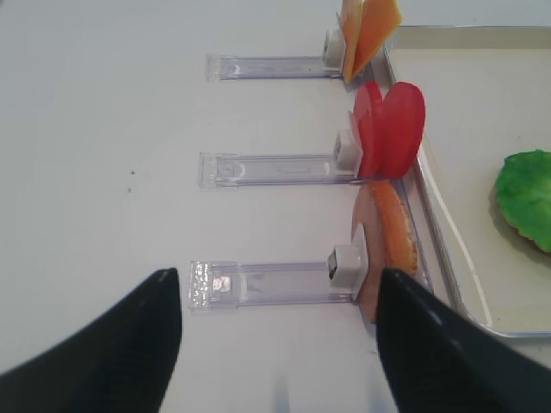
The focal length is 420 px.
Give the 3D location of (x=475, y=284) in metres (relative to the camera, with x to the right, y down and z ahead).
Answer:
(0.157, 0.076, 0.335)

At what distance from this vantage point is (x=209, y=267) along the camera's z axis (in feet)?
1.106

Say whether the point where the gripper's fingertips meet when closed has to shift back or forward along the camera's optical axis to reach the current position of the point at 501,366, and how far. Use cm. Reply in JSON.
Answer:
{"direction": "back", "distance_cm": 5.0}

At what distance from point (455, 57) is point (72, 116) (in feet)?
1.417

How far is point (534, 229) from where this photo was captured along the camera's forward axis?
13.38 inches

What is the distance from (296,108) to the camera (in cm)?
44.7

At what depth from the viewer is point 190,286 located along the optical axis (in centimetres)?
32.7

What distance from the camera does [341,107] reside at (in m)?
0.449

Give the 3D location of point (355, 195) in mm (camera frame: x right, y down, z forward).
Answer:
(71, 7, 383)

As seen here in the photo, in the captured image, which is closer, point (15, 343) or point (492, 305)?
point (15, 343)

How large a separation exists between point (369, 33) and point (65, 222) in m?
0.339

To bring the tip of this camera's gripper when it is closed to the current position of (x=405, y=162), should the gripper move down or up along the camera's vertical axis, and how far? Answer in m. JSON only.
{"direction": "up", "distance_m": 0.049}

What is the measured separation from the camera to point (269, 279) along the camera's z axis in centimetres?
33.2

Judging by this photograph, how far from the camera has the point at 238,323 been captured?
1.021ft

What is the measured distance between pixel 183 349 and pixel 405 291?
0.238 meters

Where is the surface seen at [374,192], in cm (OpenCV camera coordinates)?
(6.3, 0.3, 27.1)

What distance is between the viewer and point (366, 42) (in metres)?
0.437

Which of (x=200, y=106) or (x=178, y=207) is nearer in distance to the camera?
(x=178, y=207)

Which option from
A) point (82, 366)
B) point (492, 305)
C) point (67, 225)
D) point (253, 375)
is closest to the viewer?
point (82, 366)

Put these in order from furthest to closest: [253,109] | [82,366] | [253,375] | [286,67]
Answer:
1. [286,67]
2. [253,109]
3. [253,375]
4. [82,366]

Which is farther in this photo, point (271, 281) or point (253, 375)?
point (271, 281)

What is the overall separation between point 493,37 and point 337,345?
1.369 ft

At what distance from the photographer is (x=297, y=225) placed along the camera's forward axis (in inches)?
14.25

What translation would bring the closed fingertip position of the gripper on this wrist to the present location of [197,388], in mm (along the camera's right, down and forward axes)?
(-54, 107, 164)

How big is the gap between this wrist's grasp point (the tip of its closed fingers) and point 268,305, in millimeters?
208

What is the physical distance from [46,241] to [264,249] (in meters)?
0.179

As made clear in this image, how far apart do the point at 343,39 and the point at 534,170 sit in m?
0.223
